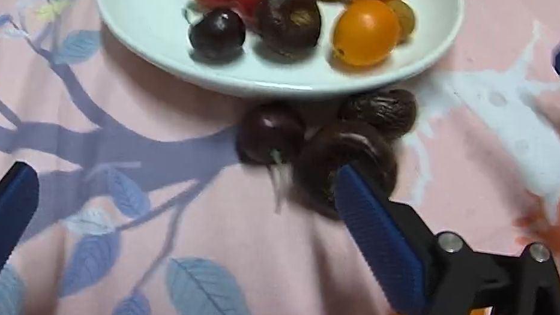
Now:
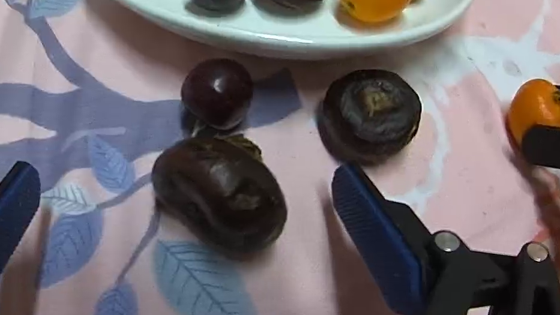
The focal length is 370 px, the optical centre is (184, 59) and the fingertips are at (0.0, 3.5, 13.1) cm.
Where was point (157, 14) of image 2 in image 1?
[164, 62]
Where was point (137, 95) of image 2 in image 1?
[150, 133]
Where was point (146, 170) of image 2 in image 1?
[161, 201]
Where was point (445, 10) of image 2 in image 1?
[430, 49]
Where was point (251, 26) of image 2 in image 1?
[249, 73]
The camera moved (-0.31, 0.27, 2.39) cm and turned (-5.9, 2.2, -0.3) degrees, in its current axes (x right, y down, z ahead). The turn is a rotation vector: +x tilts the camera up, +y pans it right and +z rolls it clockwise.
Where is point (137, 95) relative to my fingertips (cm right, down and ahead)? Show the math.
In image 1: (150, 133)
Lens distortion: small
Without the rotation = (150, 133) rotated by (5.9, -2.2, 0.3) degrees = (136, 94)
Disparity in x = 136 - 137 = -1 px, too small to triangulate
Estimated depth ~ 16.3 cm
Right of the camera = (x - centre x) * depth / focal length = (137 - 184) * 16.3 / 370 = -2.1 cm
Down from the camera = (y - centre y) * depth / focal length = (95 - 59) * 16.3 / 370 = 1.6 cm
From the fingertips = (right, down, depth) - fingertips = (-2.1, 1.6, 16.3) - (0.0, 3.5, 13.1) = (-2.1, -1.9, 3.2) cm
Between the fingers? no
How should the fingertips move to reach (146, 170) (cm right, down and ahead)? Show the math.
In image 1: (161, 201)
Lens distortion: too large to triangulate
Estimated depth ~ 13.8 cm
Right of the camera ~ -1.5 cm
Down from the camera ~ 4.3 cm
From the fingertips = (right, down, depth) - fingertips = (-1.5, 4.3, 13.8) - (0.0, 3.5, 13.1) = (-1.5, 0.8, 0.7) cm
Between the fingers? maybe
